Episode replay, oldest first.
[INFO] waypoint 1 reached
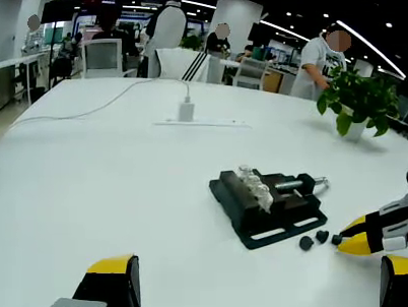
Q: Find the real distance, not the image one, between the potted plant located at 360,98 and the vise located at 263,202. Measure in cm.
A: About 65.0 cm
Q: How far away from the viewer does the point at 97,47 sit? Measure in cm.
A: About 176.5 cm
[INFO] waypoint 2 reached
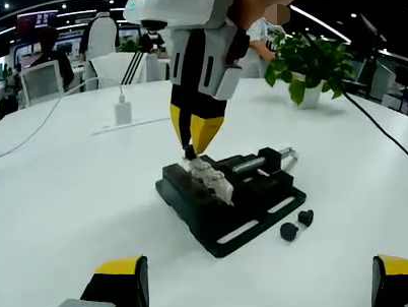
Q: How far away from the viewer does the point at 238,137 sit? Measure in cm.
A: About 43.4 cm
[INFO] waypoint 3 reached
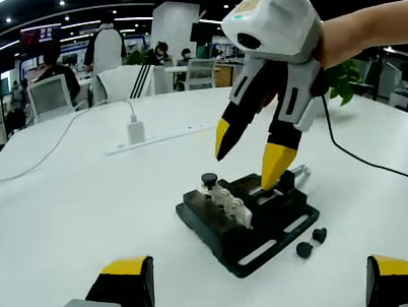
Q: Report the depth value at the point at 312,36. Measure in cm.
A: About 15.3 cm
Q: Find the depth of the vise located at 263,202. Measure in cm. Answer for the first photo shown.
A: About 25.6 cm
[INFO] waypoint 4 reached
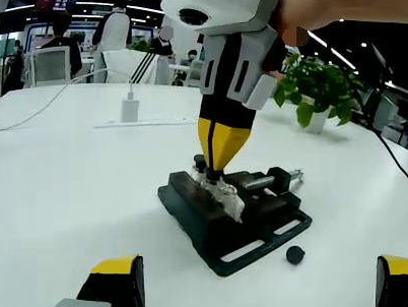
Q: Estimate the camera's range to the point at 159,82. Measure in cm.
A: About 115.3 cm
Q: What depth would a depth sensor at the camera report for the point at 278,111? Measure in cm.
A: About 102.7 cm
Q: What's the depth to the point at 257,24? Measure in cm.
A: About 13.6 cm
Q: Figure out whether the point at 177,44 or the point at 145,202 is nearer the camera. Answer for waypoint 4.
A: The point at 145,202
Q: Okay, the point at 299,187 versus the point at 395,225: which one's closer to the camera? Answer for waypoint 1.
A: The point at 395,225
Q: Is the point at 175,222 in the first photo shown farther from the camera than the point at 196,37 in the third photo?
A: No
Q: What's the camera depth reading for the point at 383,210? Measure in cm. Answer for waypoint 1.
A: About 21.4 cm
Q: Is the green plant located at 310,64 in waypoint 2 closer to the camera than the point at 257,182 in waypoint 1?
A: No
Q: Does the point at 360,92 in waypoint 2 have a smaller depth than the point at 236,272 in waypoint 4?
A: No
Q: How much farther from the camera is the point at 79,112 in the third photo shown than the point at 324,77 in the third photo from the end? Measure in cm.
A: 26.6 cm
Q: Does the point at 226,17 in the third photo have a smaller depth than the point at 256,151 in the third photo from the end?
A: Yes
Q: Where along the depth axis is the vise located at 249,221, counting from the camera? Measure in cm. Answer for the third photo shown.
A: About 21.1 cm
